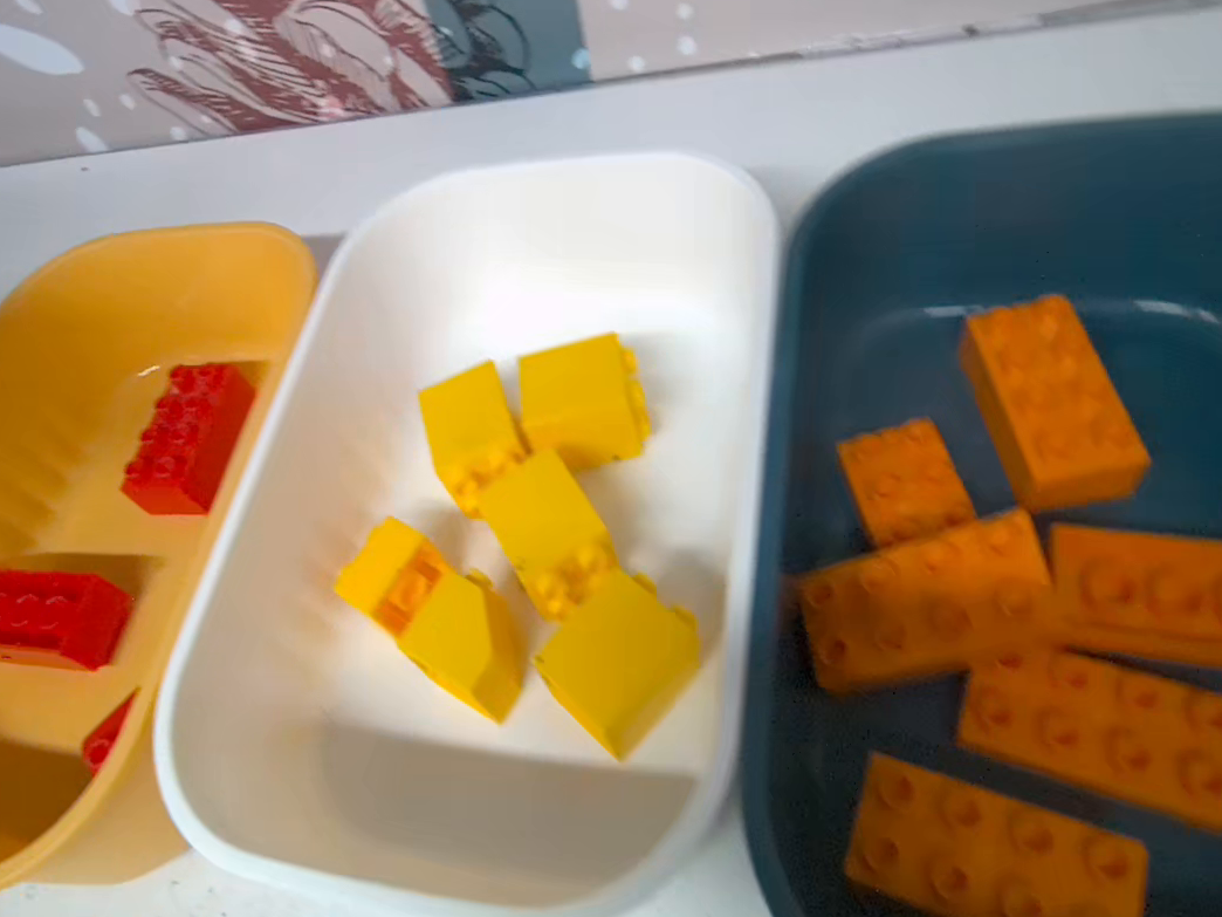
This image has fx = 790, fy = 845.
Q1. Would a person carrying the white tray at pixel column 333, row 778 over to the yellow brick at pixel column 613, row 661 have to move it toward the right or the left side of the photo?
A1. right

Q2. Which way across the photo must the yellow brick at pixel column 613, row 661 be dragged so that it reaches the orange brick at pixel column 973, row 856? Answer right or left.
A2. right

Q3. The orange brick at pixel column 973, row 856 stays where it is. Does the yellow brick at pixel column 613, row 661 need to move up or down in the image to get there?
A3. down

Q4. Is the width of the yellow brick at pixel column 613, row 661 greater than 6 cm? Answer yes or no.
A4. No.

